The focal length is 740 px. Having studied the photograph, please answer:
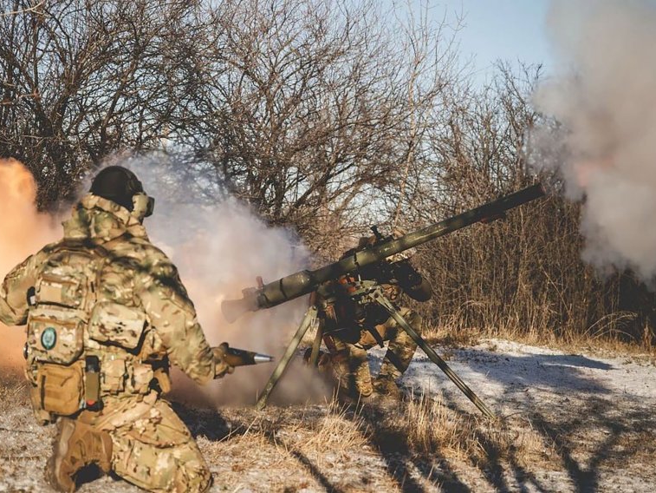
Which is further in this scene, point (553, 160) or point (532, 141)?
point (532, 141)

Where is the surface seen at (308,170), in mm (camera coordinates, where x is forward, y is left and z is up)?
(13350, 360, 1370)

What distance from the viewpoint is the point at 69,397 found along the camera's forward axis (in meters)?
3.79

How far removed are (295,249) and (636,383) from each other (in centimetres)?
587

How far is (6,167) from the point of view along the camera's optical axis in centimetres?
898

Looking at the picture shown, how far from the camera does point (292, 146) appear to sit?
1305cm

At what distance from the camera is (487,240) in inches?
582

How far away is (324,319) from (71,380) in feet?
10.8

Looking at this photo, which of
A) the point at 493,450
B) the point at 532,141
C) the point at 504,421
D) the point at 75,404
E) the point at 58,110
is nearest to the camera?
the point at 75,404

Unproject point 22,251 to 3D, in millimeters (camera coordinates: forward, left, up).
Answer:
(8189, 3387, -53)

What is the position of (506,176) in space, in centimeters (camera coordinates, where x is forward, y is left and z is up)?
(1606, -388, 152)

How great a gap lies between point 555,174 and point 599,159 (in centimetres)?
760

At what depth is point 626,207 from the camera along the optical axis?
7082 millimetres

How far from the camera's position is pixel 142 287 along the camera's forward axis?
386cm

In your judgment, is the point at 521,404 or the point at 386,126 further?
the point at 386,126

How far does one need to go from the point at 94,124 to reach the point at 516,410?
704 cm

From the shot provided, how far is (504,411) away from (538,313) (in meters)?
7.64

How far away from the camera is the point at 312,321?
6578 millimetres

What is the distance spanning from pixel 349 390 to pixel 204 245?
8.39 ft

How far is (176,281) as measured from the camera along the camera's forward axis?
393cm

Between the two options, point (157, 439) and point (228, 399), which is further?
point (228, 399)

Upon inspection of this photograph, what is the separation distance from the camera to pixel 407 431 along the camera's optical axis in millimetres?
5655

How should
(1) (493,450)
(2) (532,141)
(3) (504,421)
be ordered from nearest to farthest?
1. (1) (493,450)
2. (3) (504,421)
3. (2) (532,141)
